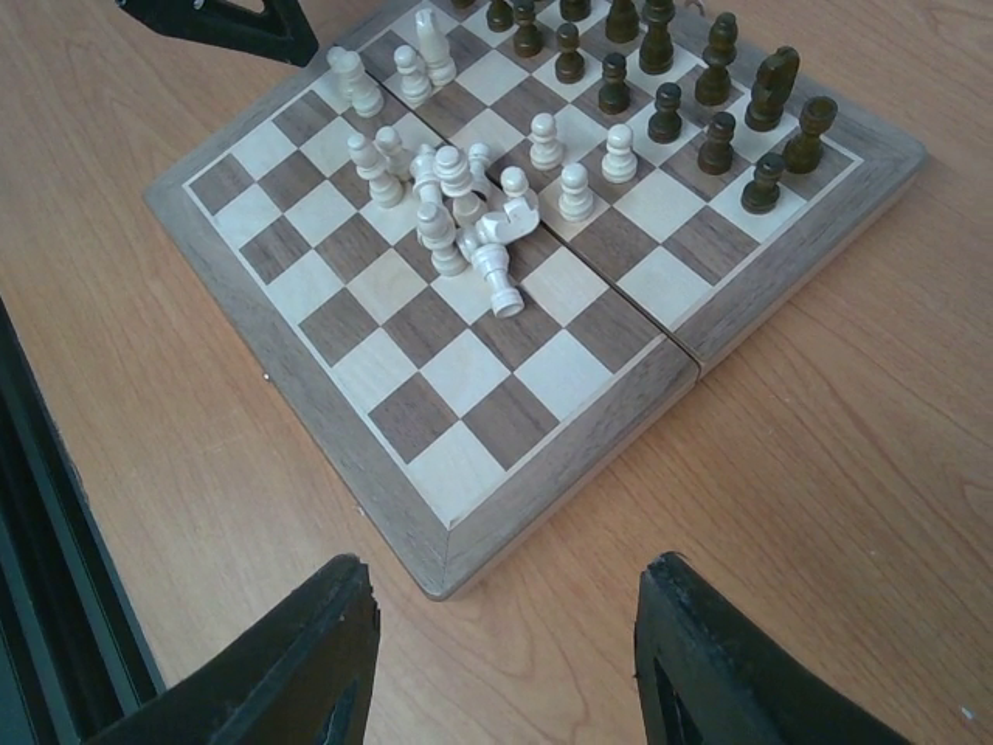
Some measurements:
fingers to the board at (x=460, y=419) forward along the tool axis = 15.3 centimeters
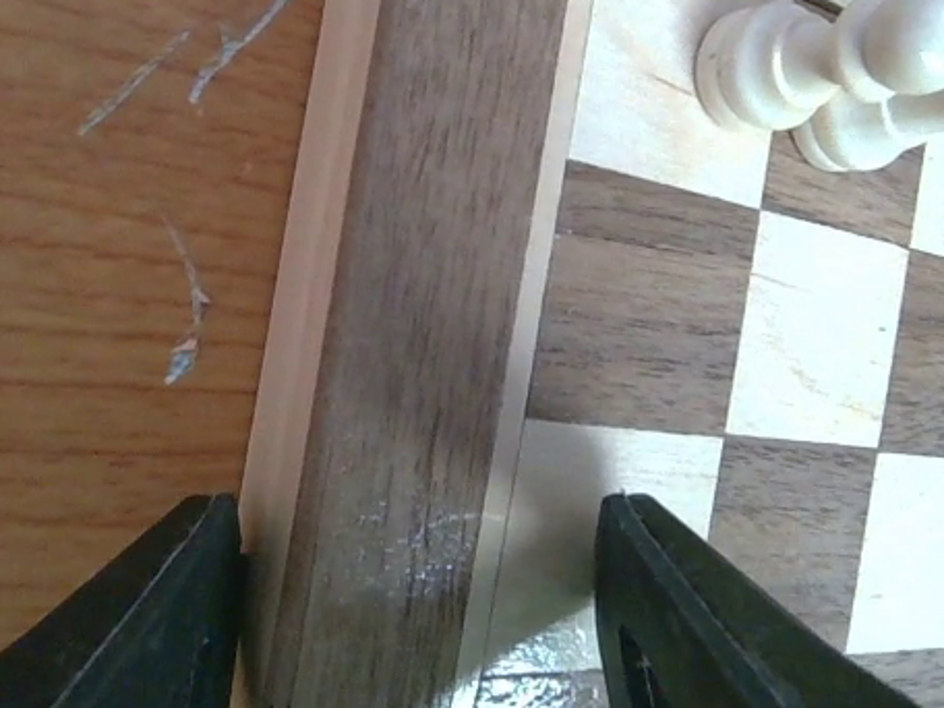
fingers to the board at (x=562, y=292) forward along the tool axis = 1.4 centimeters
